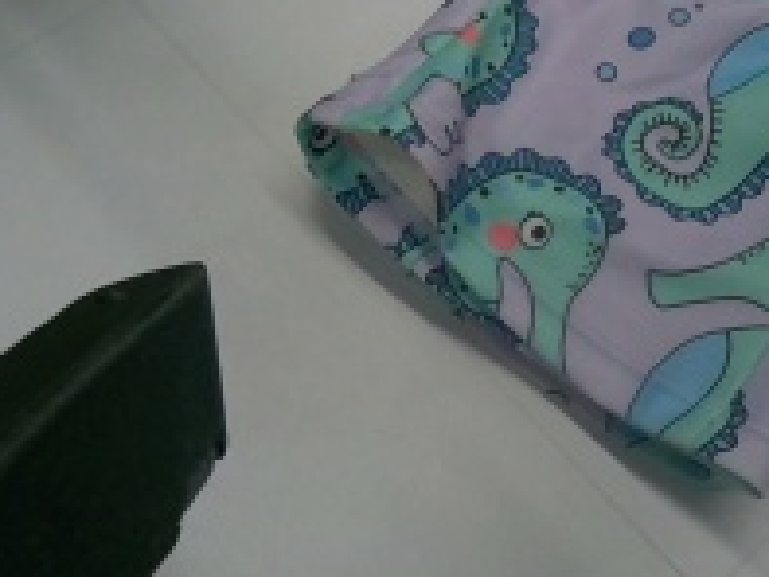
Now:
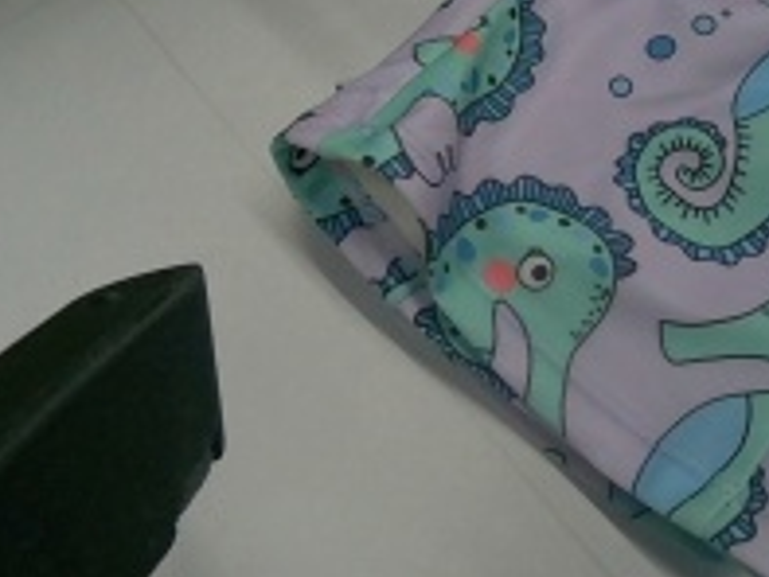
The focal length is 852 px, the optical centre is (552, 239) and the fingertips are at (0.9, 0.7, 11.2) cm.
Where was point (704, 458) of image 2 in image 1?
[690, 385]
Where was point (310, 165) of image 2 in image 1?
[330, 145]
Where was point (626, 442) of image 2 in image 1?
[620, 376]
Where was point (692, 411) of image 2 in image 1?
[678, 347]
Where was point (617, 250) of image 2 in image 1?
[608, 210]
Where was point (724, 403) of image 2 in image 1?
[706, 340]
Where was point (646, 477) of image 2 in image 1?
[638, 405]
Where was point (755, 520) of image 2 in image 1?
[736, 433]
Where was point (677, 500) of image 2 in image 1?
[666, 421]
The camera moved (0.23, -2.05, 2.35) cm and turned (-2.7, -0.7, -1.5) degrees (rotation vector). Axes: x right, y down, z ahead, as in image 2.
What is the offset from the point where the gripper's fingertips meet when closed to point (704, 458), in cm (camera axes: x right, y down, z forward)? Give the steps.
Same point in image 1: (690, 385)
Lens distortion: small
Without the rotation = (690, 385) rotated by (2.7, 0.7, 1.5) degrees = (696, 348)
Shift in y = 348 - 458 = -110 px
Pixels from centre = 348 - 239 = 109 px
Depth = (focal length · move down - pixels from centre · move ahead) / shift = (852 · (-2.05) - 109 · 2.35) / (-110) = (-1746.6 - 256.15) / (-110) = -2002.75 / (-110) = 18.2 cm
Right of the camera = (x - centre x) · depth / focal length = (704 - 552) · 18.2 / 852 = 3.2 cm
Down from the camera = (y - centre y) · depth / focal length = (458 - 239) · 18.2 / 852 = 4.7 cm
From the fingertips = (right, down, depth) - fingertips = (3.2, 4.7, 18.2) - (0.9, 0.7, 11.2) = (2.3, 4.0, 7.0) cm
Between the fingers? no
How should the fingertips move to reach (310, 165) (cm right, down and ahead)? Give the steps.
Same point in image 1: (330, 145)
Lens distortion: small
Without the rotation = (330, 145) rotated by (2.7, 0.7, 1.5) degrees = (343, 99)
Shift in y = 99 - 165 = -66 px
Pixels from centre = 99 - 239 = -140 px
Depth = (focal length · move down - pixels from centre · move ahead) / shift = (852 · (-2.05) - (-140) · 2.35) / (-66) = (-1746.6 - (-329)) / (-66) = -1417.6 / (-66) = 21.5 cm
Right of the camera = (x - centre x) · depth / focal length = (310 - 552) · 21.5 / 852 = -6.1 cm
Down from the camera = (y - centre y) · depth / focal length = (165 - 239) · 21.5 / 852 = -1.9 cm
From the fingertips = (right, down, depth) - fingertips = (-6.1, -1.9, 21.5) - (0.9, 0.7, 11.2) = (-7.0, -2.6, 10.3) cm
Between the fingers? no
